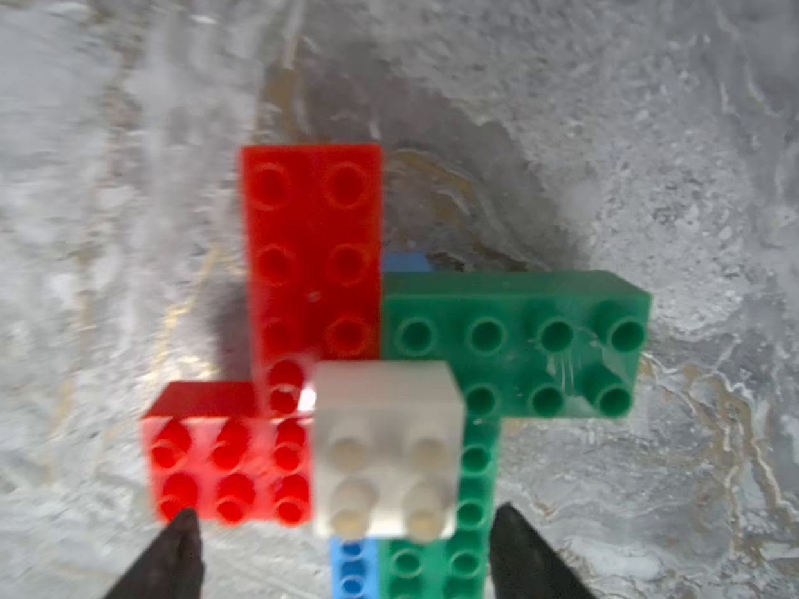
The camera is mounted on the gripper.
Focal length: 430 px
[request] Euclidean distance, fingertips → the green brick at column 538, row 337 in cm? A rough figure will do.
[reply] 6
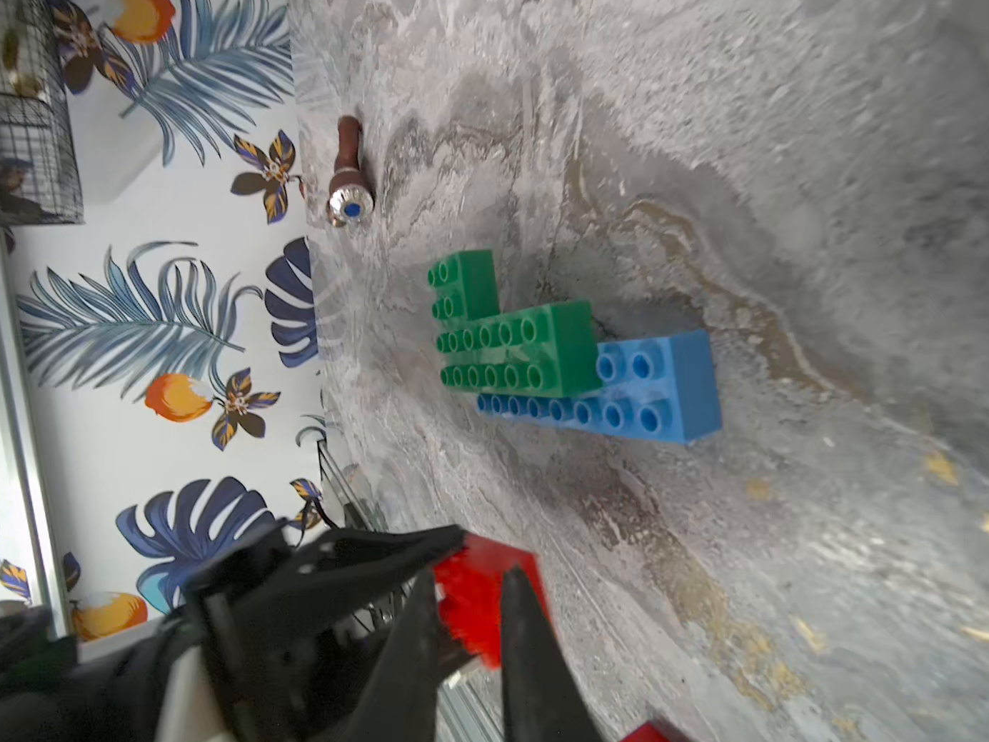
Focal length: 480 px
[request] Euclidean distance, fingertips → the green brick at column 530, row 351 in cm? A rough figure will do.
[reply] 10
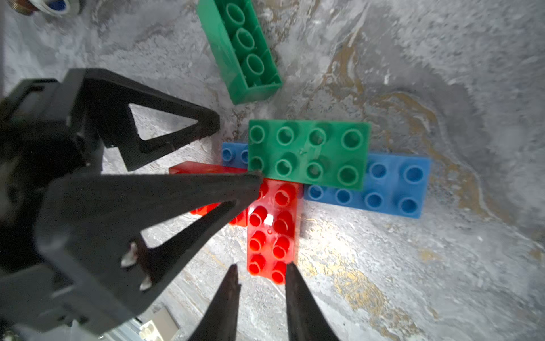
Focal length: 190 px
[request] Euclidean distance, fingertips → the blue brick at column 392, row 193 in cm? A rough figure will do.
[reply] 8
